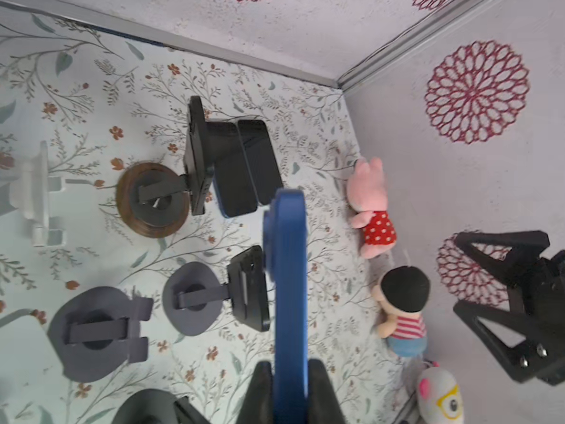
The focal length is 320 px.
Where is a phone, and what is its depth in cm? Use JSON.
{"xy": [235, 192], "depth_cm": 50.6}
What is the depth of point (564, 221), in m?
0.638
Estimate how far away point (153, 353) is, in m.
0.371
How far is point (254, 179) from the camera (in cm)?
54.4
